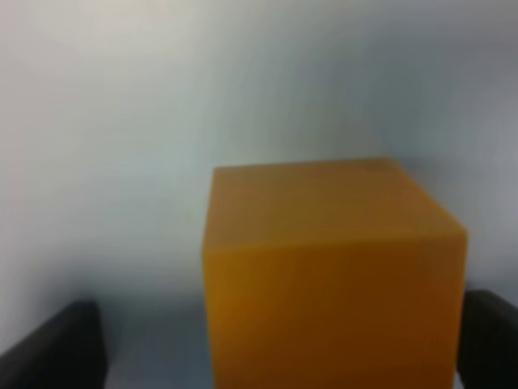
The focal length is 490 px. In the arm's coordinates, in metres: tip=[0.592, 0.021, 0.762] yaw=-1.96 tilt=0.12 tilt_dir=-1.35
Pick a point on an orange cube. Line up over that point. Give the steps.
Orange cube: pixel (332, 275)
Where the gripper would land: (270, 318)
Error right in the image ≈ 0.006 m
Error up in the image ≈ 0.026 m
Image right, in the arm's axes = (cos(yaw), sin(yaw)) = (cos(-1.96), sin(-1.96)) = (-0.379, -0.925)
Image up, in the arm's axes = (-sin(yaw), cos(yaw)) = (0.925, -0.379)
Move = error right × image right + error up × image up = 0.006 × (-0.379, -0.925) + 0.026 × (0.925, -0.379) = (0.022, -0.015) m
Goal = tip + move = (0.592, 0.021) + (0.022, -0.015) = (0.614, 0.006) m
Length of the move = √(0.022² + (-0.015)²) = 0.027 m
Already lined up (within 0.02 m)? 0.027 ≥ 0.02, so no
